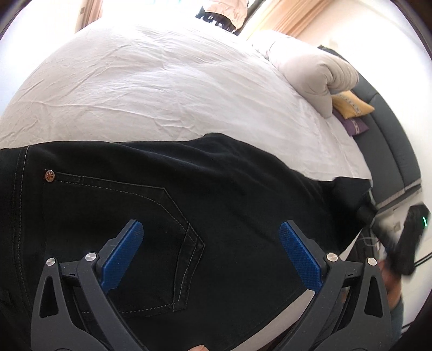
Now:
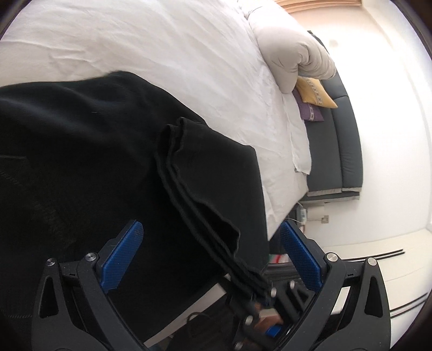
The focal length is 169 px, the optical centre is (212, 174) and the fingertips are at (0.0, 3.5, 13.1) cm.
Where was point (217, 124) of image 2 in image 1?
[284, 160]
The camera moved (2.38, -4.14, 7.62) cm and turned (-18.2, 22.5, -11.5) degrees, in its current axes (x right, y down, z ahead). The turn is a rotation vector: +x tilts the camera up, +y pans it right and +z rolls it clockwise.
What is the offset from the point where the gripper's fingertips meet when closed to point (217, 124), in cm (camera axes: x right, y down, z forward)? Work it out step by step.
In image 1: (284, 160)
Lens distortion: too large to triangulate
Estimated depth ≈ 31.6 cm
Right of the camera ≈ 1.0 cm
Down from the camera ≈ -9.7 cm
From the fingertips = (right, down, depth) − fingertips = (1.0, -9.7, 31.6) − (0.0, 3.5, 13.1) = (1.0, -13.2, 18.5) cm
Between the fingers? no
